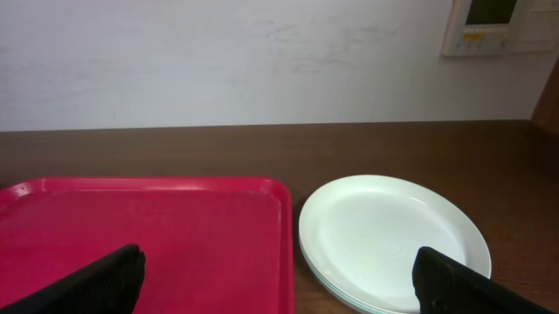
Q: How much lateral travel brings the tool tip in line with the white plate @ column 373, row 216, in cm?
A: right 11.8
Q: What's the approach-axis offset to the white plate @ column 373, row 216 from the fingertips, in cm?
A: 21.6
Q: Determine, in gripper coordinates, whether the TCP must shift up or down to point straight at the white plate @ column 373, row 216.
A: down
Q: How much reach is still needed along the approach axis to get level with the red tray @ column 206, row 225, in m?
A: 0.211
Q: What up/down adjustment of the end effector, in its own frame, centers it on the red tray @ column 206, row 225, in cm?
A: down 15.3
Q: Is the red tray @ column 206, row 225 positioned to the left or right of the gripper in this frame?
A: left
